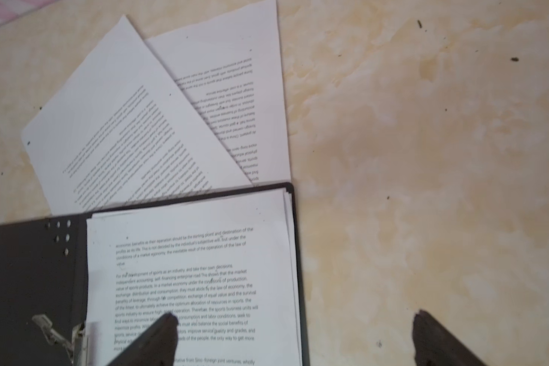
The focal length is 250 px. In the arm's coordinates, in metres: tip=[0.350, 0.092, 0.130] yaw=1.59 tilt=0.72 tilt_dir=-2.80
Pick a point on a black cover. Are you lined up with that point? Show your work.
Black cover: at (11, 276)
Spot straight below the gripper: (328, 280)
Gap right in the picture ~ -0.370 m
Gap up in the picture ~ -0.008 m
Picture right, in the arm's axes = (cos(yaw), sin(yaw)) = (cos(1.59), sin(1.59)) = (-0.019, 1.000)
Picture up, in the arm's axes = (-sin(yaw), cos(yaw)) = (-1.000, -0.019)
Move = gap right * picture right + gap up * picture up = -0.370 * (-0.019, 1.000) + (-0.008) * (-1.000, -0.019) = (0.015, -0.370) m
New position = tip + move = (0.350, 0.092) + (0.015, -0.370) = (0.365, -0.278) m
Distance to move = sqrt(0.015**2 + (-0.370)**2) = 0.370 m
Lined up (within 0.02 m)? 0.370 >= 0.02, so no
